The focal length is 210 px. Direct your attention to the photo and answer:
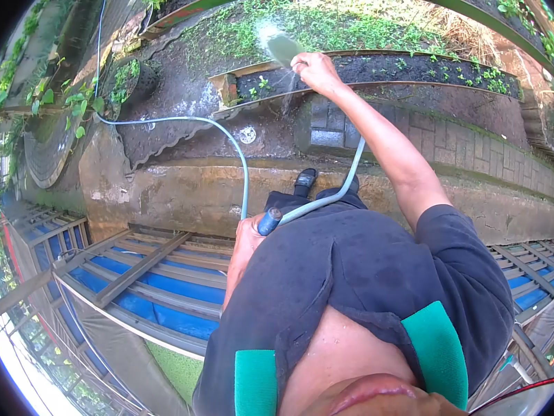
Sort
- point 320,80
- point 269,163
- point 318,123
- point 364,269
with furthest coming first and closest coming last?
point 269,163, point 318,123, point 320,80, point 364,269

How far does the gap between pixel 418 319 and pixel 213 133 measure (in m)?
1.48

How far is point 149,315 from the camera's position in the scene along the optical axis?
69.6 centimetres

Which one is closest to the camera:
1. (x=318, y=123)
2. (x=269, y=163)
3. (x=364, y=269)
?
(x=364, y=269)

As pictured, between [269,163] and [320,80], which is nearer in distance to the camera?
[320,80]

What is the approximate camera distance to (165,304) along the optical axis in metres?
0.77

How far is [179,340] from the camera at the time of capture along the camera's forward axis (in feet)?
1.94

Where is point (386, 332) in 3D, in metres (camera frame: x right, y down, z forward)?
(0.081, 0.095, 0.124)

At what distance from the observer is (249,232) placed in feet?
1.19

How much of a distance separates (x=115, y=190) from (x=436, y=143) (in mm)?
2579

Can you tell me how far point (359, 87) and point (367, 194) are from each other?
2.322ft

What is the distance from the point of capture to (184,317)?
739 millimetres

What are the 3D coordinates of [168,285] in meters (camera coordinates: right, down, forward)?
(-0.588, 0.415, 0.985)

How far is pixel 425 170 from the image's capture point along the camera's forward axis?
10.23 inches

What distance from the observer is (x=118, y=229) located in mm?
1585

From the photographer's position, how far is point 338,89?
0.32m

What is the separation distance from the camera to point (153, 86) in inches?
44.36

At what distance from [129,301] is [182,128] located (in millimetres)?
1098

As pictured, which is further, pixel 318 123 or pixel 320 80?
pixel 318 123

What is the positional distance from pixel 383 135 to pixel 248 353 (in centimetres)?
33.8

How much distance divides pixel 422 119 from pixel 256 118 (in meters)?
1.13

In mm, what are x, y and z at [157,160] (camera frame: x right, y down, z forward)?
(-929, -364, 1432)

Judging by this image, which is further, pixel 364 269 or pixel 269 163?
pixel 269 163
